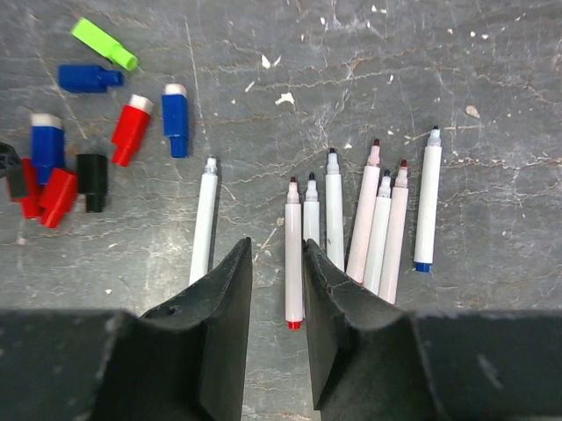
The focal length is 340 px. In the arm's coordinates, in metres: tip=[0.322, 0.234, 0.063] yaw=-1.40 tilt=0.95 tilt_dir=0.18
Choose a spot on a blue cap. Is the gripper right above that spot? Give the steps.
Blue cap: pixel (424, 267)
Going straight down, the gripper lands at: (278, 245)
Error right in the picture ≈ 0.082 m
Error up in the picture ≈ -0.012 m
Picture right, in the arm's axes = (cos(yaw), sin(yaw)) = (cos(-1.40), sin(-1.40)) = (0.170, -0.985)
Picture up, in the arm's axes = (-sin(yaw), cos(yaw)) = (0.985, 0.170)
Move = error right × picture right + error up × picture up = 0.082 × (0.170, -0.985) + (-0.012) × (0.985, 0.170) = (0.002, -0.083) m
Goal = tip + move = (0.322, 0.234) + (0.002, -0.083) = (0.324, 0.151) m
Length of the move = √(0.002² + (-0.083)²) = 0.083 m
Lined up (within 0.02 m)? 0.083 ≥ 0.02, so no
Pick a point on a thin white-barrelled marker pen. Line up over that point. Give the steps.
Thin white-barrelled marker pen: pixel (370, 184)
Going straight down, the gripper lands at: (278, 245)
Error right in the picture ≈ 0.052 m
Error up in the picture ≈ 0.035 m
Picture right, in the arm's axes = (cos(yaw), sin(yaw)) = (cos(-1.40), sin(-1.40)) = (0.170, -0.985)
Picture up, in the arm's axes = (-sin(yaw), cos(yaw)) = (0.985, 0.170)
Move = error right × picture right + error up × picture up = 0.052 × (0.170, -0.985) + 0.035 × (0.985, 0.170) = (0.043, -0.045) m
Goal = tip + move = (0.322, 0.234) + (0.043, -0.045) = (0.365, 0.189) m
Length of the move = √(0.043² + (-0.045)²) = 0.062 m
Lined up before moving (within 0.02 m)? 0.062 ≥ 0.02, so no
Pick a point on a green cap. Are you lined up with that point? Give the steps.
Green cap: pixel (106, 46)
Going straight down, the gripper lands at: (278, 245)
Error right in the picture ≈ -0.096 m
Error up in the picture ≈ 0.114 m
Picture right, in the arm's axes = (cos(yaw), sin(yaw)) = (cos(-1.40), sin(-1.40)) = (0.170, -0.985)
Picture up, in the arm's axes = (-sin(yaw), cos(yaw)) = (0.985, 0.170)
Move = error right × picture right + error up × picture up = -0.096 × (0.170, -0.985) + 0.114 × (0.985, 0.170) = (0.096, 0.114) m
Goal = tip + move = (0.322, 0.234) + (0.096, 0.114) = (0.418, 0.348) m
Length of the move = √(0.096² + 0.114²) = 0.149 m
Lined up (within 0.02 m)? 0.149 ≥ 0.02, so no
